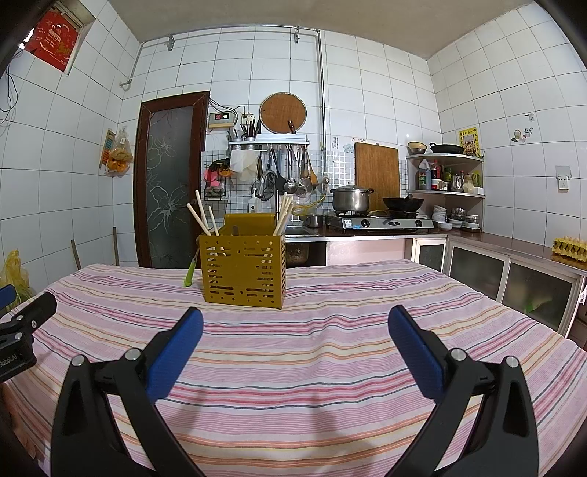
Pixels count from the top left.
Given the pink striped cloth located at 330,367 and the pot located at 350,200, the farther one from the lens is the pot.
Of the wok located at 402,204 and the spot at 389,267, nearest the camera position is the spot at 389,267.
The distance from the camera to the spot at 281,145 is 1.59 m.
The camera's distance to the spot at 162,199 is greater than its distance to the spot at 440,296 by 1.21 m.
